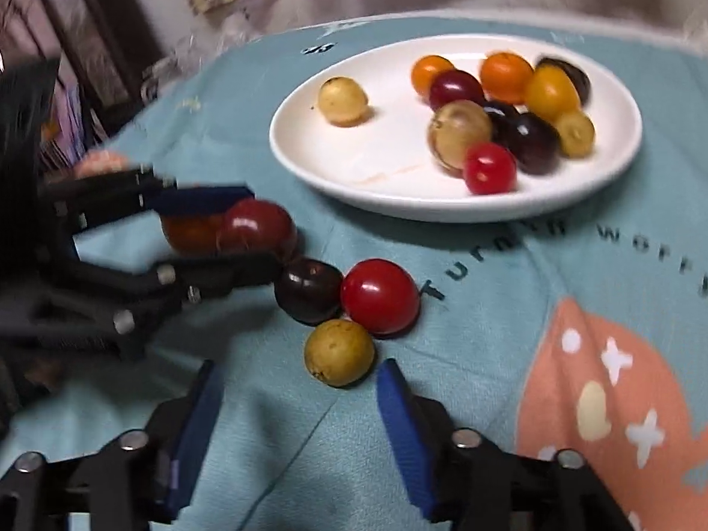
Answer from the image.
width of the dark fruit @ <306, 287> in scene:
2.7 cm.
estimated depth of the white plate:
21.6 cm.
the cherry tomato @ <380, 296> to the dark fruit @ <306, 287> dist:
3.0 cm.
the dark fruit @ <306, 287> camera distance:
14.9 cm.
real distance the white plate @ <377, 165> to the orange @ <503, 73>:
12.0 cm.
